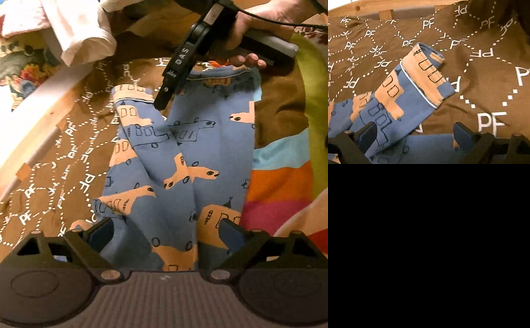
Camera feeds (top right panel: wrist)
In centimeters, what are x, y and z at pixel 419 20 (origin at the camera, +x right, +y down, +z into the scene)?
(-2.3, -16.3, 40.2)

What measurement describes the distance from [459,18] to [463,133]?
0.28 meters

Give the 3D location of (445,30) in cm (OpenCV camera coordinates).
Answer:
(3.9, -11.5, 34.6)

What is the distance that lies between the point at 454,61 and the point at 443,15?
17.4cm

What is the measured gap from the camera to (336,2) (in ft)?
1.83

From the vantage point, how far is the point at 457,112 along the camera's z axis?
0.601ft

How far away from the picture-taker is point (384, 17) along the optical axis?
482 millimetres

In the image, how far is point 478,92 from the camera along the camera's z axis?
0.17 metres

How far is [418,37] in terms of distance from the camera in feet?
1.23

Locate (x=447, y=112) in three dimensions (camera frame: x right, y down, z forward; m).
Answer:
(0.023, 0.037, 0.190)

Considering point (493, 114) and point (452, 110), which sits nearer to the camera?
point (493, 114)

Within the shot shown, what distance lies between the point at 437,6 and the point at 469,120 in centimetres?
35.2

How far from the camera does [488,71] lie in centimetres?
18.0

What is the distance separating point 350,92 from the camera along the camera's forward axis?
10.74 inches

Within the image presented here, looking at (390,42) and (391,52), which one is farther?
(390,42)

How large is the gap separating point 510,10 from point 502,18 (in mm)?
23

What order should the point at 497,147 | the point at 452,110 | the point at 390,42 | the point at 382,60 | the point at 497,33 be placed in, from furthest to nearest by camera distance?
the point at 390,42, the point at 382,60, the point at 497,33, the point at 452,110, the point at 497,147

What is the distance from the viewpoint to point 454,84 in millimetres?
198

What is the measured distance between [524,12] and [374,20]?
1.510ft

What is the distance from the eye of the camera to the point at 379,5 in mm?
463

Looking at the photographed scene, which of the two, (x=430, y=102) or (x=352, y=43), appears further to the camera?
(x=352, y=43)

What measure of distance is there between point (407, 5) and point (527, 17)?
349 mm

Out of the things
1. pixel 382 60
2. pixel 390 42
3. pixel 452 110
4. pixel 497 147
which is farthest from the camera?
pixel 390 42
